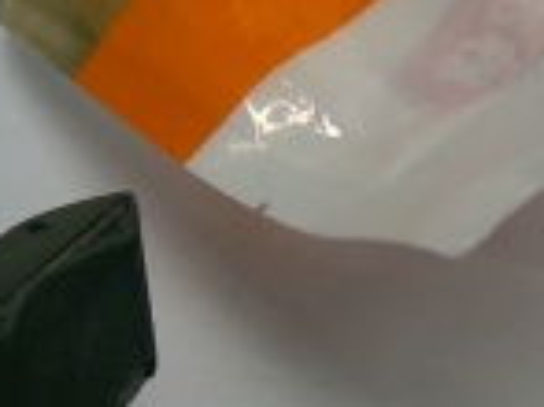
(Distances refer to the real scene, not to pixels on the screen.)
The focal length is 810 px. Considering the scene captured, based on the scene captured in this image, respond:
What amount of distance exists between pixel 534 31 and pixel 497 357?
61mm

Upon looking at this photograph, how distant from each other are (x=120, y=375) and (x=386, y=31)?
66 mm

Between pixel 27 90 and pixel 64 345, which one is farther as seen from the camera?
pixel 27 90

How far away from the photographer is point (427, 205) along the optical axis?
0.096 meters

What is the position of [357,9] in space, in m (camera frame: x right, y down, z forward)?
(0.014, -0.032, 0.132)

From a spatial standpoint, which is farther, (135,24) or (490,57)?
(135,24)

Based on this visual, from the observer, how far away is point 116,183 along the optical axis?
6.93 inches

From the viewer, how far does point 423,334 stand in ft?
0.481

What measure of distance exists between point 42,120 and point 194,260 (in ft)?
0.164

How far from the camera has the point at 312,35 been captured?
128 millimetres

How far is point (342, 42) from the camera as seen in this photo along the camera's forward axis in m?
0.126

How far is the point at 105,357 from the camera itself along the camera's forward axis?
0.286ft

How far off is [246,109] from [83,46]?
0.044m

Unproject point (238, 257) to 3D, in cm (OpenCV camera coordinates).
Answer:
(-0.5, 1.0, 16.2)

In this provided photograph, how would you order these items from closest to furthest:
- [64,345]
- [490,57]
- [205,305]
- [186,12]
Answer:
[64,345] < [490,57] < [186,12] < [205,305]

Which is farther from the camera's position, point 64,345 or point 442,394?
point 442,394

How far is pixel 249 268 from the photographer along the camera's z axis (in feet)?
0.527

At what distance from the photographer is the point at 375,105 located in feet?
0.372

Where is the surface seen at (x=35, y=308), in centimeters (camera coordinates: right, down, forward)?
(-2.0, 0.9, 7.7)

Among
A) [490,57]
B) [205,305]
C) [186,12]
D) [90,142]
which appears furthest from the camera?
[90,142]

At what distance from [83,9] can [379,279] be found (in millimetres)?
73

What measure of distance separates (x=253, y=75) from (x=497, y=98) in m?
0.039

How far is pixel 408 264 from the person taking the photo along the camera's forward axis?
0.154m
